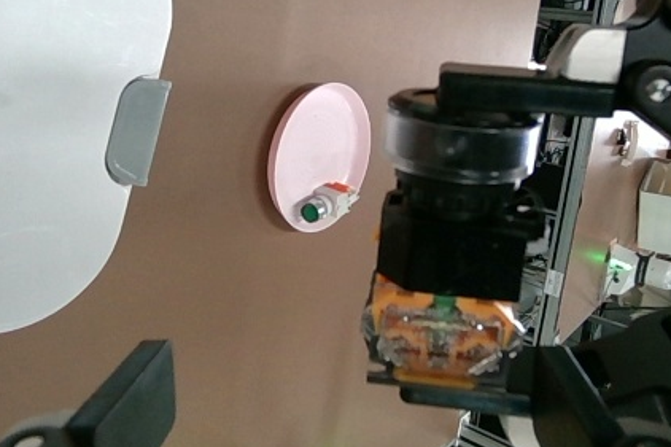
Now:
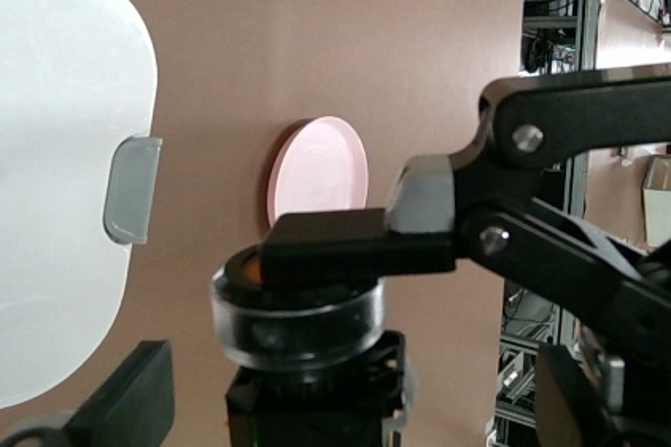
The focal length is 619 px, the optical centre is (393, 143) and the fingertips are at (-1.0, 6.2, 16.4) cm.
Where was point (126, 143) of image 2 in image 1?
[135, 83]
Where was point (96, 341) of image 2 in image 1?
[90, 276]
